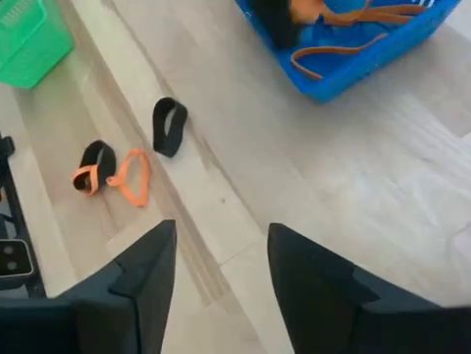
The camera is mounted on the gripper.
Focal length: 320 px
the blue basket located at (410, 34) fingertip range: 7.0 inches
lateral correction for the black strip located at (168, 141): Left
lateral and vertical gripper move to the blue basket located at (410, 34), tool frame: Right by 4.7 inches; up by 2.8 inches
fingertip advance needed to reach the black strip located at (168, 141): 7.3 inches
